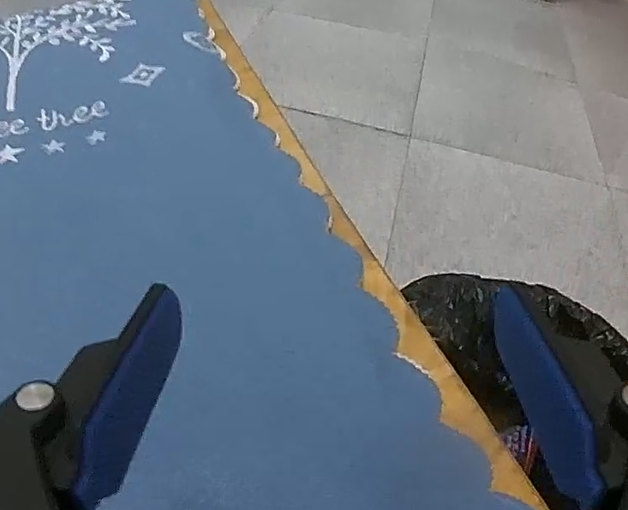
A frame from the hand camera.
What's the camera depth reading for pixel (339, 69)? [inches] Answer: 52 inches
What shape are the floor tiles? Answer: Square
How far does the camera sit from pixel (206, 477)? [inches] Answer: 7 inches
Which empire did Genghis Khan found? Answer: Genghis Khan founded the Mongol Empire.
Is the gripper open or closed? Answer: Open
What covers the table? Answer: A blue cloth with a scalloped edge and white printed designs covers it.
